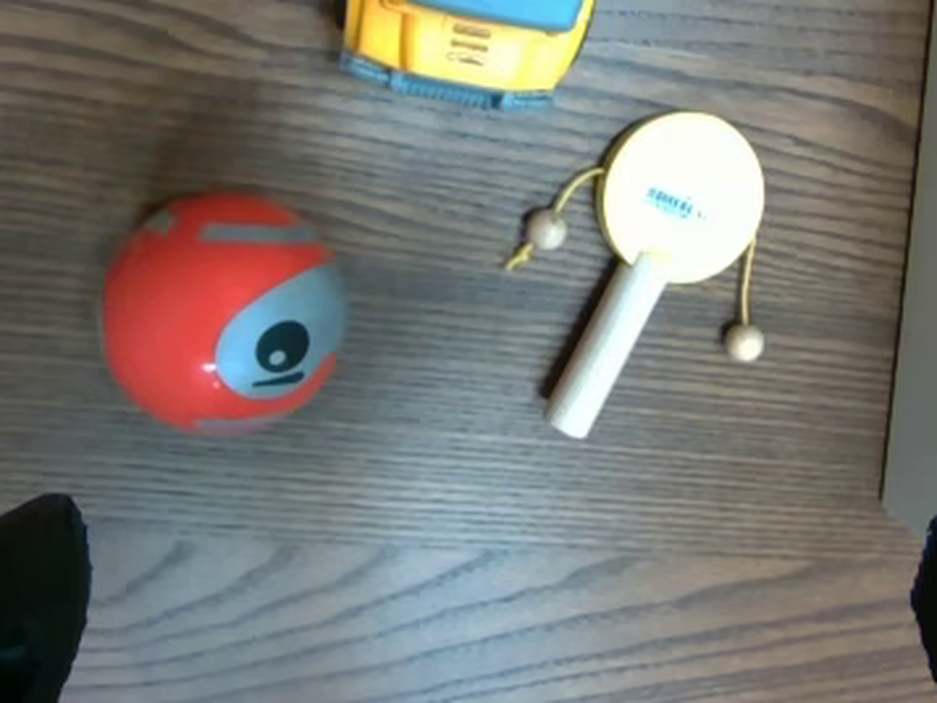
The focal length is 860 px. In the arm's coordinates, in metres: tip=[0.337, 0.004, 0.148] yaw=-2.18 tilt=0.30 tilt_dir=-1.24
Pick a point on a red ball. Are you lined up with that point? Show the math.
Red ball: pixel (227, 300)
Where the gripper would land: (406, 240)
Error right in the image ≈ -0.042 m
Error up in the image ≈ 0.000 m
Image right, in the arm's axes = (cos(yaw), sin(yaw)) = (cos(-2.18), sin(-2.18)) = (-0.572, -0.820)
Image up, in the arm's axes = (-sin(yaw), cos(yaw)) = (0.820, -0.572)
Move = error right × image right + error up × image up = -0.042 × (-0.572, -0.820) + 0.000 × (0.820, -0.572) = (0.024, 0.034) m
Target = tip + move = (0.337, 0.004) + (0.024, 0.034) = (0.361, 0.038) m
Distance to move = √(0.024² + 0.034²) = 0.042 m
Lined up (within 0.02 m)? 0.042 ≥ 0.02, so no
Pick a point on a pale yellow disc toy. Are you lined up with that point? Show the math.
Pale yellow disc toy: pixel (681, 192)
Where the gripper would land: (406, 240)
Error right in the image ≈ 0.079 m
Error up in the image ≈ 0.014 m
Image right, in the arm's axes = (cos(yaw), sin(yaw)) = (cos(-2.18), sin(-2.18)) = (-0.572, -0.820)
Image up, in the arm's axes = (-sin(yaw), cos(yaw)) = (0.820, -0.572)
Move = error right × image right + error up × image up = 0.079 × (-0.572, -0.820) + 0.014 × (0.820, -0.572) = (-0.034, -0.073) m
Target = tip + move = (0.337, 0.004) + (-0.034, -0.073) = (0.303, -0.069) m
Distance to move = √((-0.034)² + (-0.073)²) = 0.081 m
Lined up (within 0.02 m)? 0.081 ≥ 0.02, so no
